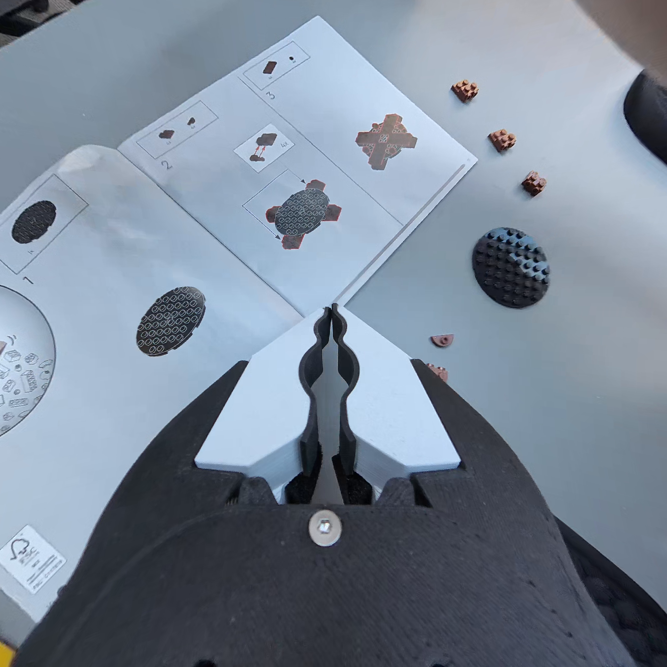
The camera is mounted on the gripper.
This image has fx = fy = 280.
Is pixel <303, 35> nearer than 9 cm to the camera or not?
a. Yes b. No
b. No
Is pixel <429, 303> nearer than 9.9 cm to the camera or not?
a. No b. Yes
a. No
Is pixel <499, 349> nearer than 40 cm to the camera or not?
a. No b. Yes
b. Yes
Is pixel <279, 456> nearer than 9 cm to the camera or not?
a. No b. Yes
b. Yes
Is pixel <235, 485> nearer than 3.2 cm to the camera or not?
a. No b. Yes
a. No
Is pixel <161, 406> nearer than 11 cm to the camera or not?
a. Yes b. No
b. No
Distance between pixel <235, 485> and pixel <161, 406> please
a. 7.8 cm b. 11.7 cm
b. 11.7 cm
